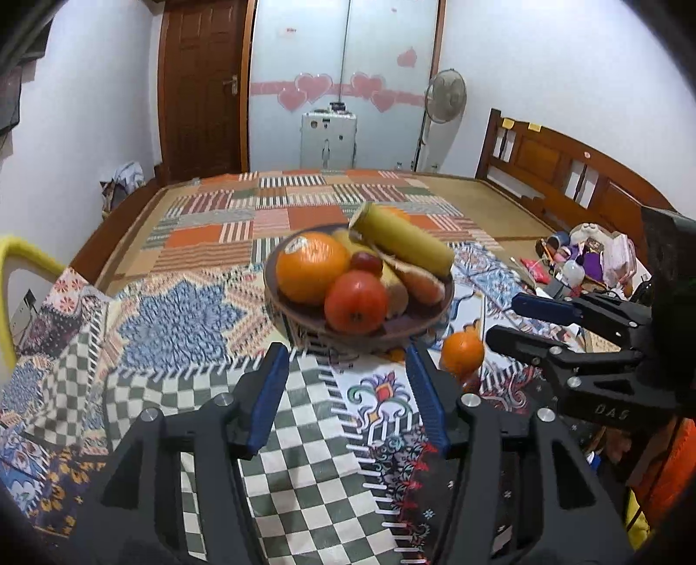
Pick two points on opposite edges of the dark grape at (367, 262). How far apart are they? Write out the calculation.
Actual size ≈ 2.7 cm
Endpoints: (351, 258), (382, 267)
Size in the image = sqrt((382 - 351)^2 + (267 - 258)^2) = 32 px
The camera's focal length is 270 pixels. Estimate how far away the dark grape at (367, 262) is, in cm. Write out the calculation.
Depth = focal length * actual size / size in the image = 270 * 2.7 / 32 = 22.8 cm
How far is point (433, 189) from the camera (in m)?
1.206
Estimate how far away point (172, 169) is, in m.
2.119
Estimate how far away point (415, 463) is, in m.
0.142
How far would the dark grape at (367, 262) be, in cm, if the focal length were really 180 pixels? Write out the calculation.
Depth = focal length * actual size / size in the image = 180 * 2.7 / 32 = 15.2 cm
